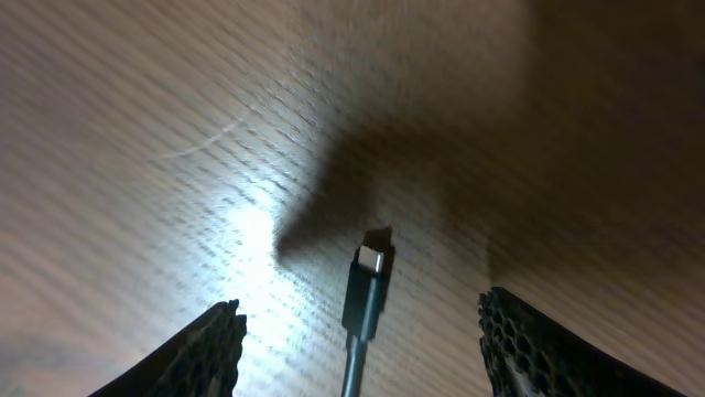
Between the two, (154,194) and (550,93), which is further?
(154,194)

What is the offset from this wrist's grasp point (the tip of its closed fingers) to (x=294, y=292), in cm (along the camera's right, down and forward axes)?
(-1.8, -0.3, 2.3)

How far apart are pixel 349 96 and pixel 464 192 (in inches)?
1.67

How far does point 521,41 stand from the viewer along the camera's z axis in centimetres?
9.0

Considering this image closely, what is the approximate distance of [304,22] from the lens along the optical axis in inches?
3.72

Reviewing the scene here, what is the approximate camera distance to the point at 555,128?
0.095 meters

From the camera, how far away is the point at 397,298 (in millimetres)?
114

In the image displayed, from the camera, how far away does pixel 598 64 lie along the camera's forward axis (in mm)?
90

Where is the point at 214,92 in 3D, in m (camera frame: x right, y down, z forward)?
(-0.039, -0.030, 0.102)

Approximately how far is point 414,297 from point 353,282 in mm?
21

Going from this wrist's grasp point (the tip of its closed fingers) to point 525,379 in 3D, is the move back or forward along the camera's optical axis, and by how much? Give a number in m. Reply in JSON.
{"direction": "back", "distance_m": 0.030}

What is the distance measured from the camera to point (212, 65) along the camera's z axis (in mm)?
100

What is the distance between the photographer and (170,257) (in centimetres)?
11.9

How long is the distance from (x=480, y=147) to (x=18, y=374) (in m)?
0.193

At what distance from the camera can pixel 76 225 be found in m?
0.120

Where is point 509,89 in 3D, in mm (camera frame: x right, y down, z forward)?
(42, -28, 94)

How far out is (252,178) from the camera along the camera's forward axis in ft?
0.355

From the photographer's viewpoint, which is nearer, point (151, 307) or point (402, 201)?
point (402, 201)

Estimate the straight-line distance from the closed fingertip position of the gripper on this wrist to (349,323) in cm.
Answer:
1.8

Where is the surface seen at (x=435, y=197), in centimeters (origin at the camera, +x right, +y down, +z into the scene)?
(2.5, 0.0, 10.4)

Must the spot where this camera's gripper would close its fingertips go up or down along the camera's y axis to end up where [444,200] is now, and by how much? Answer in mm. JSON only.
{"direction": "up", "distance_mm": 34}

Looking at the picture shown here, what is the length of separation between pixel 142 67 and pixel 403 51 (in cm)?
7.5

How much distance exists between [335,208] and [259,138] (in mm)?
31

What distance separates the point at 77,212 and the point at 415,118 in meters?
0.114
